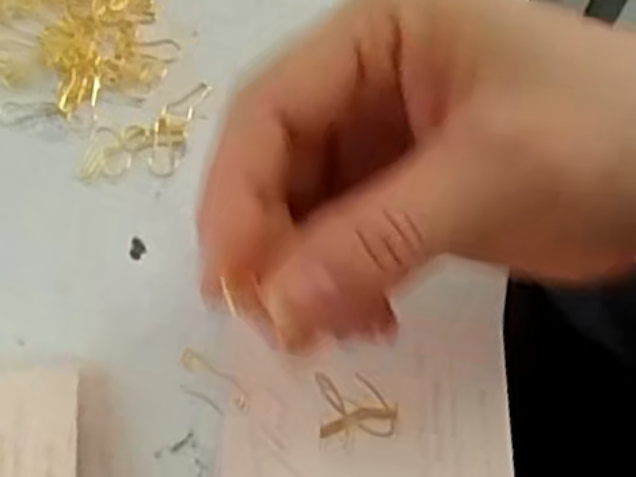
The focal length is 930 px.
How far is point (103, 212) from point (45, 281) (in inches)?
1.13

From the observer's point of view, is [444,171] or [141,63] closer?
[444,171]

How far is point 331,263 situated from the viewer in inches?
7.34

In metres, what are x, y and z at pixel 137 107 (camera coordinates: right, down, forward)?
(-0.060, -0.044, 0.304)

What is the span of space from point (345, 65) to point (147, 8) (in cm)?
15.3

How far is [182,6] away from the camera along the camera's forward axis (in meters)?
0.325

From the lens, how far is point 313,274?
0.186 metres

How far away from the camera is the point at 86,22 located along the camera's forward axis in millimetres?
316

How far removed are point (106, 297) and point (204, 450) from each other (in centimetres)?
5.5

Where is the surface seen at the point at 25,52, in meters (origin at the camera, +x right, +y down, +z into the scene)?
(-0.101, -0.065, 0.310)

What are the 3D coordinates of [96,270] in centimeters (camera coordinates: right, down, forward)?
(-6.8, 1.0, 27.8)

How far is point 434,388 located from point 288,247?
0.098 metres

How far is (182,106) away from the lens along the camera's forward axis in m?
0.305

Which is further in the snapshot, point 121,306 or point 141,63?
point 141,63

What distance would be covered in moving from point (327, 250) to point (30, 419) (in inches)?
4.03

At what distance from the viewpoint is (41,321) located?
26.9 centimetres

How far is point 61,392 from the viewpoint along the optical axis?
0.797 feet

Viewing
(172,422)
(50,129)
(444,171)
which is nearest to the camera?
(444,171)

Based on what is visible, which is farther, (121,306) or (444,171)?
(121,306)

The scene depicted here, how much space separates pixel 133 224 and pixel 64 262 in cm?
2.4

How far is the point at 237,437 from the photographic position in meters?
0.257

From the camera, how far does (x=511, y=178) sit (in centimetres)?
18.2

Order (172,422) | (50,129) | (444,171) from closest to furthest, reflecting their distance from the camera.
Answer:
(444,171), (172,422), (50,129)
